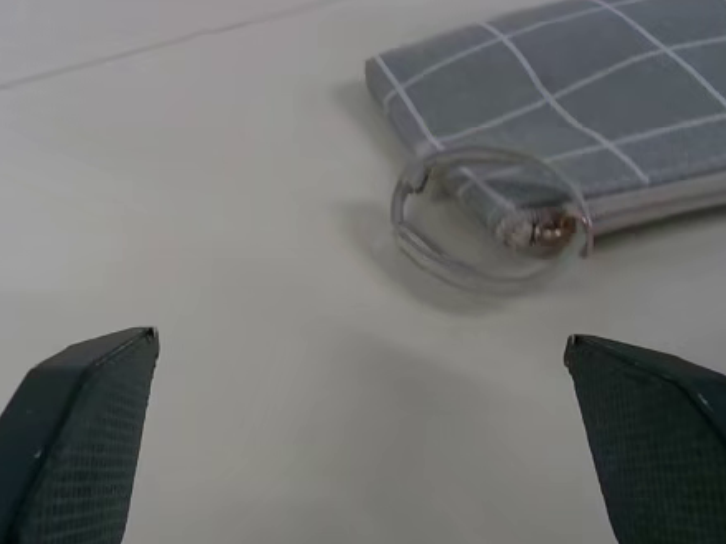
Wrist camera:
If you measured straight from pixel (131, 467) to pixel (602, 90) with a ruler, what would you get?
19 cm.
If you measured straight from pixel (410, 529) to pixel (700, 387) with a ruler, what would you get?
6 cm.
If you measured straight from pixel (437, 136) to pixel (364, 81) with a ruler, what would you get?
7 cm.
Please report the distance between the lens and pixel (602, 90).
22 cm.
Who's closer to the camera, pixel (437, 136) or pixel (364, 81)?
Pixel (437, 136).
